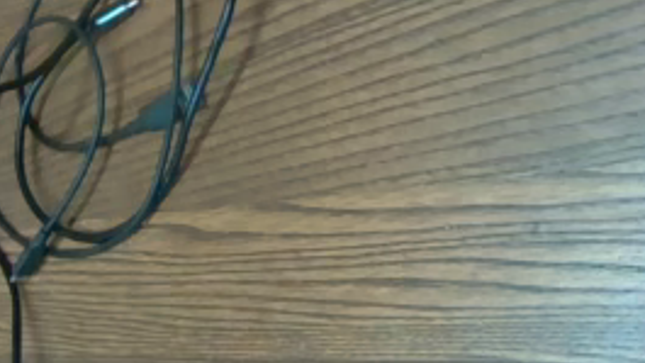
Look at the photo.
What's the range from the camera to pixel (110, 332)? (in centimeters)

approximately 42.0 cm

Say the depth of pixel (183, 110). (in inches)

approximately 16.3 in

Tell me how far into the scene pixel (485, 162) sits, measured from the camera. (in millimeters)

approximately 328 mm

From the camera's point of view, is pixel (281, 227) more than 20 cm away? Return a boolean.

true

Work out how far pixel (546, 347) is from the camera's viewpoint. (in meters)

approximately 0.303 m

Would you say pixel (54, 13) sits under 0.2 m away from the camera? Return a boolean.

false

